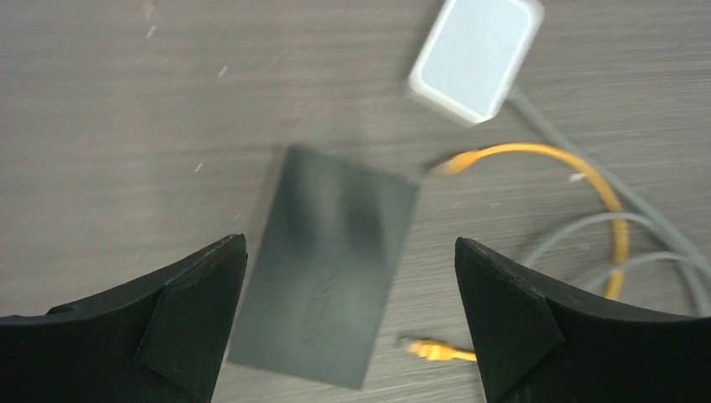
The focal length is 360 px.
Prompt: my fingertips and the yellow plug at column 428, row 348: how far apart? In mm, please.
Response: roughly 179 mm

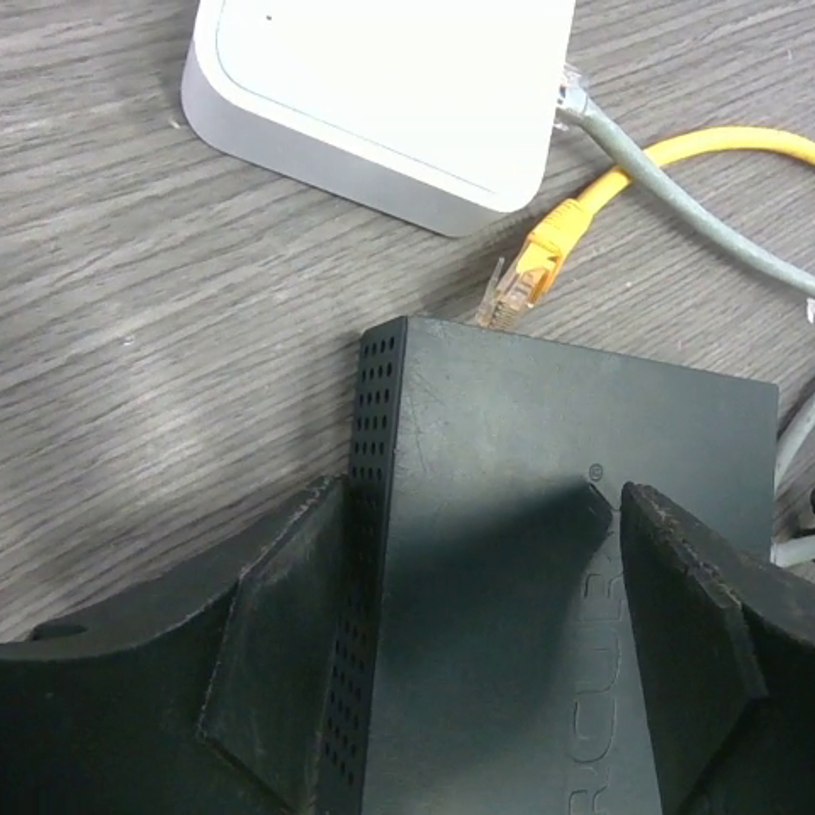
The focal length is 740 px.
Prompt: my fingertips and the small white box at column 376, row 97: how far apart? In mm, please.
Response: roughly 79 mm

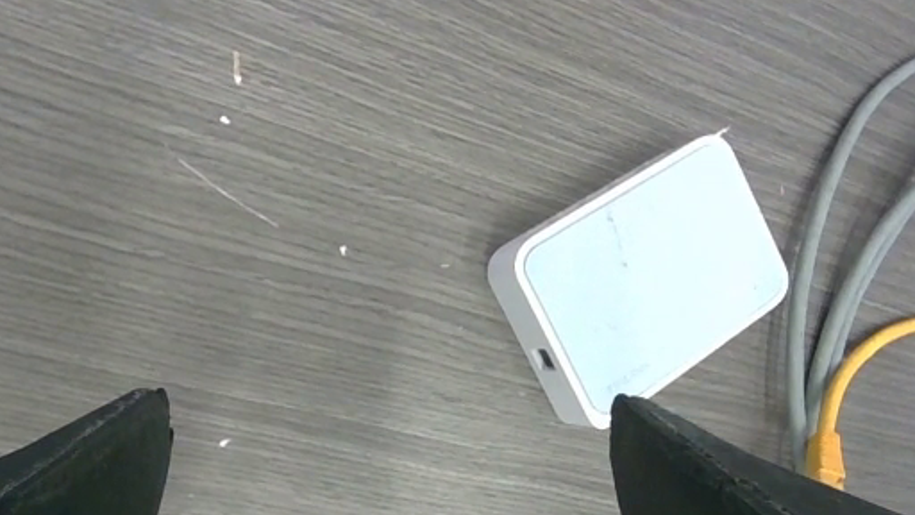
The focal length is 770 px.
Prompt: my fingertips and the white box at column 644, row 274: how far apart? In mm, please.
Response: roughly 152 mm

